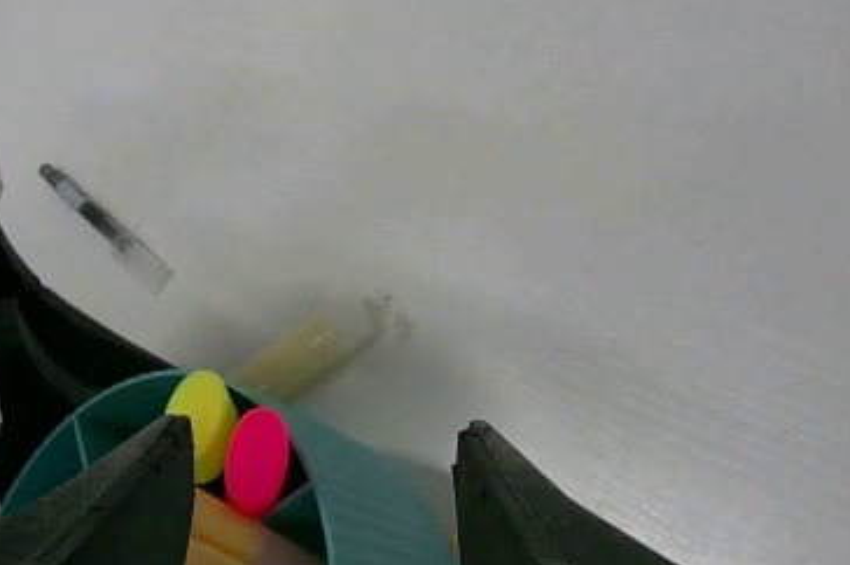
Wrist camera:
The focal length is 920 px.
what sideways move puts the gripper in line with the pink marker at (255, 468)? No need to be exact.
left by 0.02 m
Question for the scene: gripper goes 0.09 m ahead in its facing direction — is the pink marker at (255, 468) still beyond it? Reply YES or NO.
NO
